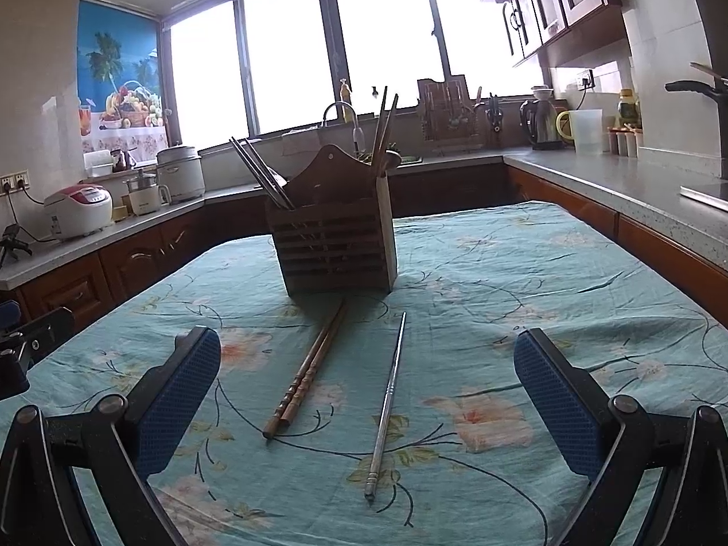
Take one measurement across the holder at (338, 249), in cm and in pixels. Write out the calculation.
Real size ≈ 19.4 cm
Opposite edges: (331, 145), (333, 291)
Apparent size = √((333 − 331)² + (291 − 145)²) = 146 px
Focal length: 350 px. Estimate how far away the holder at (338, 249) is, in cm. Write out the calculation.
Depth = focal length × real size / apparent size = 350 × 19.4 / 146 = 46.5 cm
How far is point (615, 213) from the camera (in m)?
0.500
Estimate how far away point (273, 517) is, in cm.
14.2
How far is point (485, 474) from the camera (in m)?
0.153
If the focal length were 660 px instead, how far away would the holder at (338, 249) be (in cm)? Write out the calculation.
Depth = focal length × real size / apparent size = 660 × 19.4 / 146 = 87.7 cm
